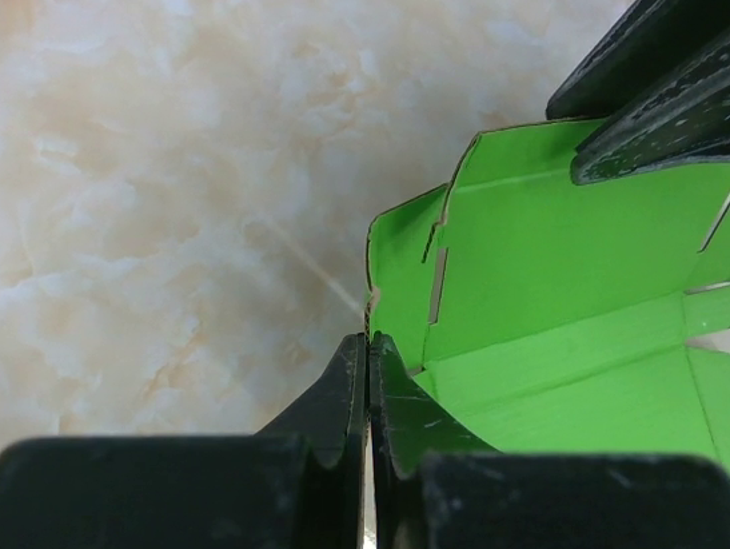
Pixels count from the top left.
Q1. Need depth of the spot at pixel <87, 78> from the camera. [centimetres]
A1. Close to 19.8 centimetres.

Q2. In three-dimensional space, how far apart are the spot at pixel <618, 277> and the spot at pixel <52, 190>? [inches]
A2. Roughly 8.4 inches.

